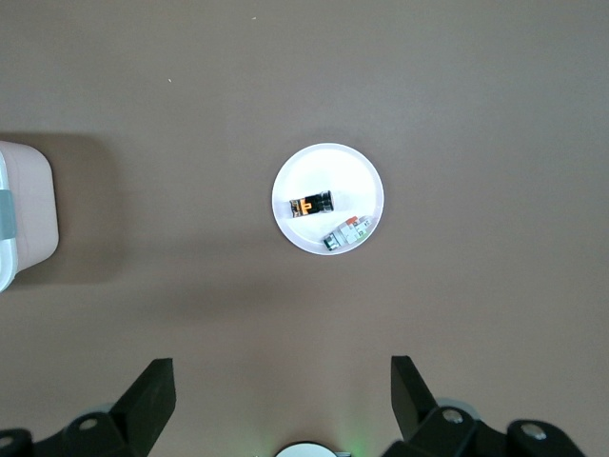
(1) How far from the camera would you say the point at <229, 331> is?
Solution: 663mm.
(2) How much larger is the depth of the point at <85, 372> than that of the point at <433, 50>?
Solution: 88mm.
(3) What's the camera depth reading for the plate at <328, 167>?
Solution: 613mm.
